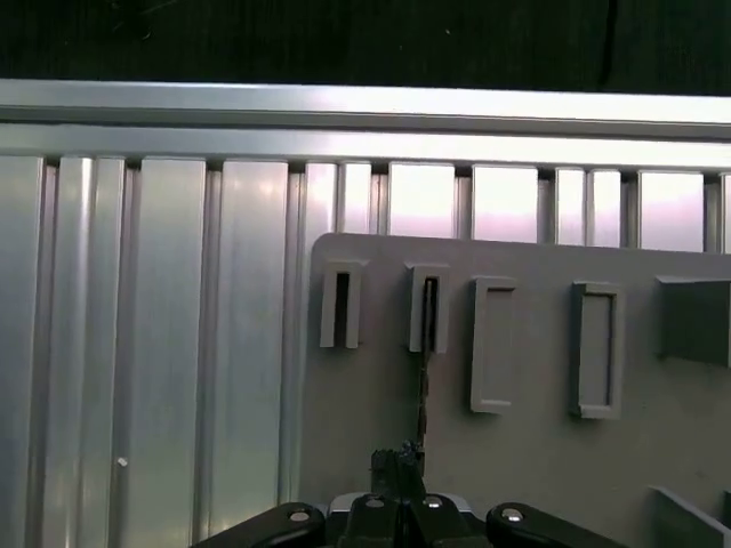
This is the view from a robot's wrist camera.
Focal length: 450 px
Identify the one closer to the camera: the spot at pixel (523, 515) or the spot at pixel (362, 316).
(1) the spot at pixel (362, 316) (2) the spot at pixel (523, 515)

(2) the spot at pixel (523, 515)

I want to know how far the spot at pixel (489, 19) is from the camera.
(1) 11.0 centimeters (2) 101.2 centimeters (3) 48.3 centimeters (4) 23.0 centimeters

(2) 101.2 centimeters

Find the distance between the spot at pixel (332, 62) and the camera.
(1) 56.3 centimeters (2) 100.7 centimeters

(2) 100.7 centimeters

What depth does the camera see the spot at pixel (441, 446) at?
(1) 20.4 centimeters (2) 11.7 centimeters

(1) 20.4 centimeters

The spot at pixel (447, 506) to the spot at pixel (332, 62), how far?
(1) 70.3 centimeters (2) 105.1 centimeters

(2) 105.1 centimeters

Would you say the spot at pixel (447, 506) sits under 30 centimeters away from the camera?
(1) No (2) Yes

(2) Yes

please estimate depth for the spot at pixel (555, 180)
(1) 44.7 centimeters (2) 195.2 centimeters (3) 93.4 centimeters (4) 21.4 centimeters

(4) 21.4 centimeters

